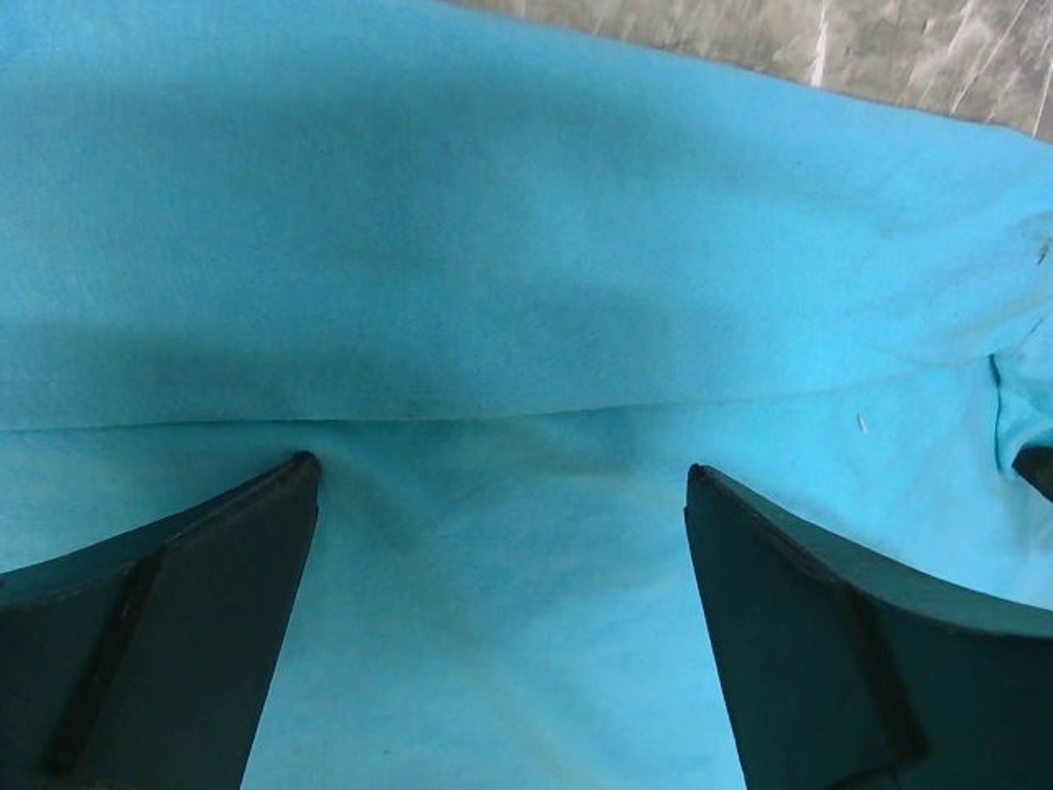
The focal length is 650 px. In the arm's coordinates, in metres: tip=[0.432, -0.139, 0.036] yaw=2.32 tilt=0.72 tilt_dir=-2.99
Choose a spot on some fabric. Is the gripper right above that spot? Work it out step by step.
Fabric: pixel (505, 267)
Where the gripper would land: (466, 445)
Offset right in the picture ≈ 0.010 m
Offset up in the picture ≈ 0.045 m
Picture right, in the arm's axes = (cos(yaw), sin(yaw)) = (cos(2.32), sin(2.32)) = (-0.681, 0.732)
Picture up, in the arm's axes = (-sin(yaw), cos(yaw)) = (-0.732, -0.681)
Move = offset right · picture right + offset up · picture up = 0.010 · (-0.681, 0.732) + 0.045 · (-0.732, -0.681) = (-0.040, -0.023) m
Goal = tip + move = (0.432, -0.139) + (-0.040, -0.023) = (0.392, -0.162) m
Distance to move = √((-0.040)² + (-0.023)²) = 0.046 m
Lined up (within 0.02 m)? 0.046 ≥ 0.02, so no
